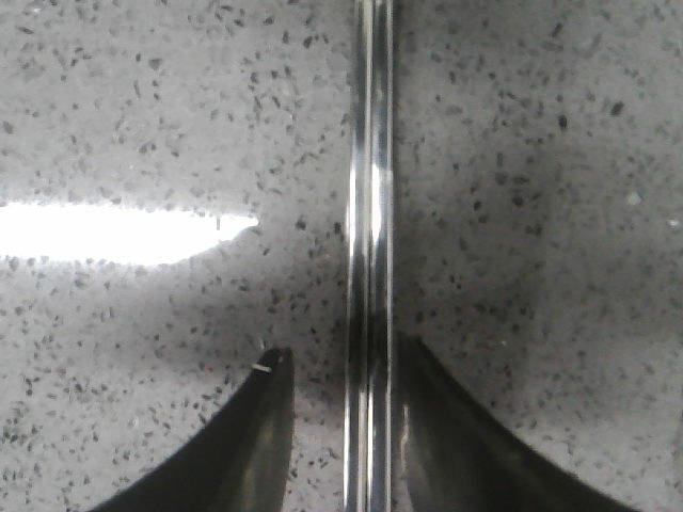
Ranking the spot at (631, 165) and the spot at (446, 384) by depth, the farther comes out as the spot at (631, 165).
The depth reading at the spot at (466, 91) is 0.123 m.
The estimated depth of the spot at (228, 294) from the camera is 0.131 m.
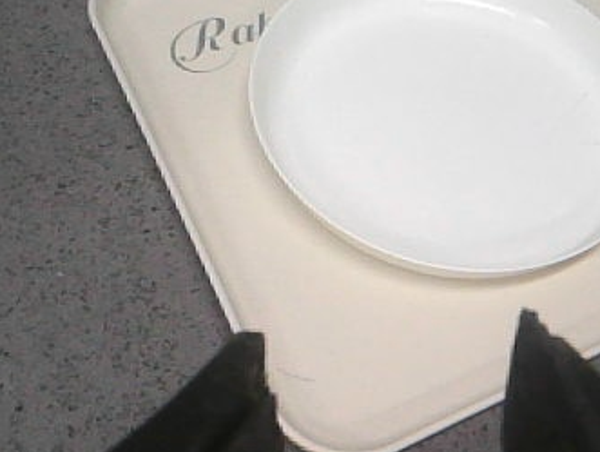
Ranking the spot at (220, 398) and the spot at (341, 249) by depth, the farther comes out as the spot at (341, 249).
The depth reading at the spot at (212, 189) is 0.373 m.
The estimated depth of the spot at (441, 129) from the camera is 0.392 m.
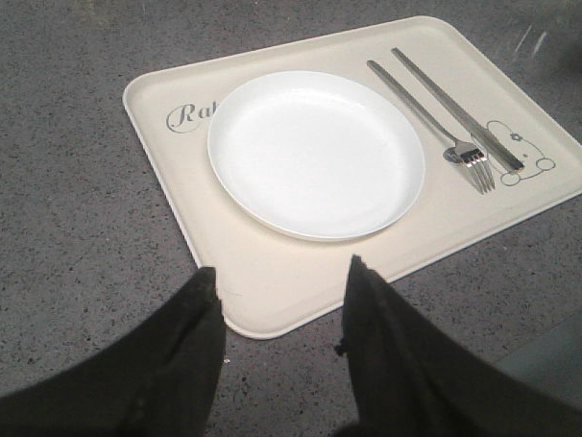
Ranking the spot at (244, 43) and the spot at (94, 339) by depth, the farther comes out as the spot at (244, 43).
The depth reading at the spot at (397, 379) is 0.085 m.
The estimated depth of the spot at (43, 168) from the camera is 0.364 m.
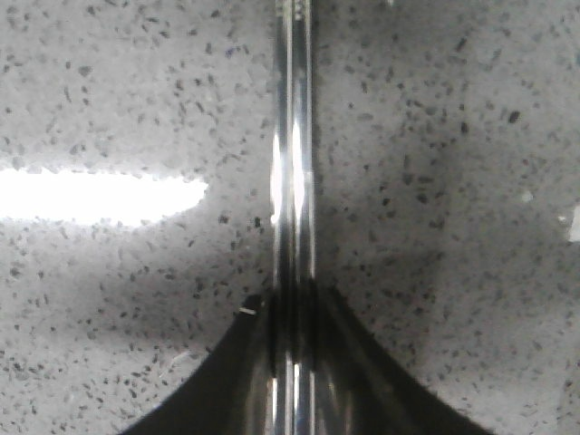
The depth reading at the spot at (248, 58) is 0.108 m.
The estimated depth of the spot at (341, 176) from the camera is 0.117 m.
